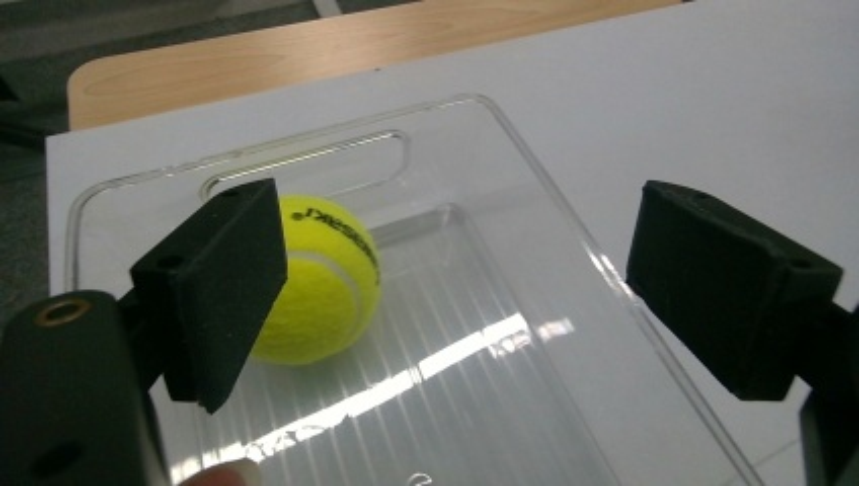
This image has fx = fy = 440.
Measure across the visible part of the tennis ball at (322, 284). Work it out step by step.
True size ≈ 6.1 cm
Endpoints: (309, 362), (337, 202)
Size in the image = √((337 − 309)² + (362 − 202)²) = 162 px
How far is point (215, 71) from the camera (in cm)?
32.9
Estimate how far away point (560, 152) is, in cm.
27.7
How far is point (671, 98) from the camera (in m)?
0.314
